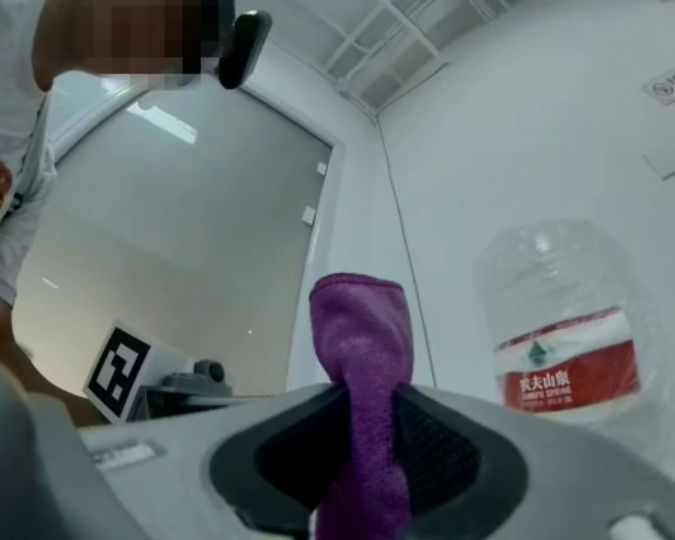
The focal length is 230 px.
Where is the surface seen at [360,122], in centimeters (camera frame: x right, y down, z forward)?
(13.2, -103.7, 144.0)

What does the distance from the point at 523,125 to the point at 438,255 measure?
551 millimetres

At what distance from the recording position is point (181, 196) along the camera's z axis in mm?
637

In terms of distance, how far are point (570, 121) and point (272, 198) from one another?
102.5 centimetres

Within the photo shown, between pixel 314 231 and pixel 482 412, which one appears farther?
pixel 314 231

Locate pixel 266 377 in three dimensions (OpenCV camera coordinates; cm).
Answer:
(-19.5, 28.5, 57.8)

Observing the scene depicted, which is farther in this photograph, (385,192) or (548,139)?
(385,192)

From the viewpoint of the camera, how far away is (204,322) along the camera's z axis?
0.556 m

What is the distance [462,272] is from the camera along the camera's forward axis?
576 mm

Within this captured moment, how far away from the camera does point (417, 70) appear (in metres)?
1.406

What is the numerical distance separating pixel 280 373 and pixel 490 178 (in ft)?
2.819

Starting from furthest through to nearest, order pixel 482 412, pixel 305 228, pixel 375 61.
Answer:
pixel 375 61
pixel 305 228
pixel 482 412

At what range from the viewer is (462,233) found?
61.9 centimetres

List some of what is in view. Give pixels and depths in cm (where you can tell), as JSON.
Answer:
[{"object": "cloth", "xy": [360, 395], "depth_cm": 9.9}, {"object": "bottle", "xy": [570, 337]}]

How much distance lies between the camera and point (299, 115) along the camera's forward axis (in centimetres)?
104.9

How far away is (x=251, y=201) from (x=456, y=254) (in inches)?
27.32

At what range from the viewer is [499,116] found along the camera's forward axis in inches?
24.80

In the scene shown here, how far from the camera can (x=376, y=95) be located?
162.3 cm
